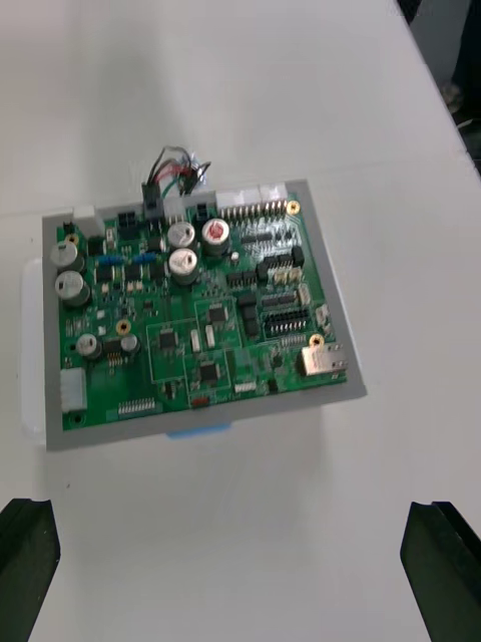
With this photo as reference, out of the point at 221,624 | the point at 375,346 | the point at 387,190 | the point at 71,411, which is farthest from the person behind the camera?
the point at 387,190

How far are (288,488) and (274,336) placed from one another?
169mm

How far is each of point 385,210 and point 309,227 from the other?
21.4cm

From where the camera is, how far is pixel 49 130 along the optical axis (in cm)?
48.5

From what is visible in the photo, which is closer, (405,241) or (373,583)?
(373,583)

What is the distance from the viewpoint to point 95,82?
51.4cm

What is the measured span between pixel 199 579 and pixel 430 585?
0.954ft

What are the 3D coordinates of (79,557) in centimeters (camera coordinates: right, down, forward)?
(-13.1, 19.8, 32.9)

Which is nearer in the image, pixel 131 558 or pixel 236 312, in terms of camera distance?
pixel 236 312

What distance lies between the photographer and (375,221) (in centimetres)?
44.0

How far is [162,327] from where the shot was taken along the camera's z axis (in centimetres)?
25.2

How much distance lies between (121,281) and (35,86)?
0.419 metres

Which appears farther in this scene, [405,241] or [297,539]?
[405,241]

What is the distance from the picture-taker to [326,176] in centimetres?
46.1

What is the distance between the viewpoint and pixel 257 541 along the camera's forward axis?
1.090 ft

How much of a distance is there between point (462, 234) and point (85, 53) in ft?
1.770

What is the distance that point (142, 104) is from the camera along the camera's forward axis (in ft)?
1.642

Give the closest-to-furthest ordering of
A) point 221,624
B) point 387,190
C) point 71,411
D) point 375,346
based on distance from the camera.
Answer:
point 71,411, point 221,624, point 375,346, point 387,190

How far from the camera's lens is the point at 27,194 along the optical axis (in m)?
0.451

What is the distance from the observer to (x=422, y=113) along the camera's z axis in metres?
0.497

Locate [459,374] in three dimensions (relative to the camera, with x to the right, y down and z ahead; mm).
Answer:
(217, 51, 378)

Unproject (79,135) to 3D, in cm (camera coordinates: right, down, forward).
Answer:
(-19.2, -23.0, 48.2)

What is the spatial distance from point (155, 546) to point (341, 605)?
15.8cm
